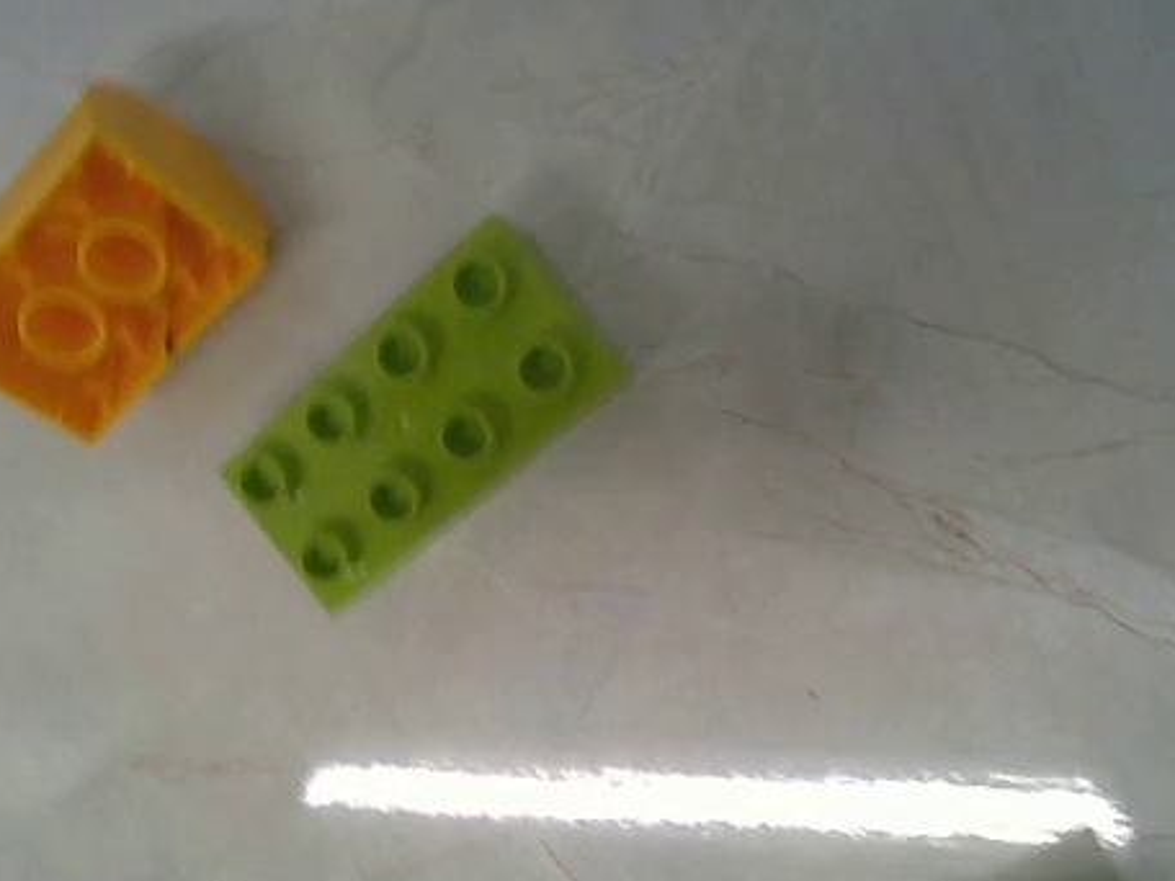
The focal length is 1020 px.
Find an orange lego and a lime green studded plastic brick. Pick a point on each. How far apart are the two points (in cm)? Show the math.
Orange lego: at (127, 235), depth: about 15.7 cm
Lime green studded plastic brick: at (483, 364), depth: about 15.7 cm
Difference in the image plane: about 5.9 cm
Depth difference = 15.7 - 15.7 = 0.0 cm
Total distance = sqrt(difference in the image plane^2 + depth difference^2) = sqrt(5.9^2 + 0.0^2) = 5.9 cm
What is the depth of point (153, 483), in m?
0.194
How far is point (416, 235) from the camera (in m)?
0.173
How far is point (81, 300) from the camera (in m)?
0.161
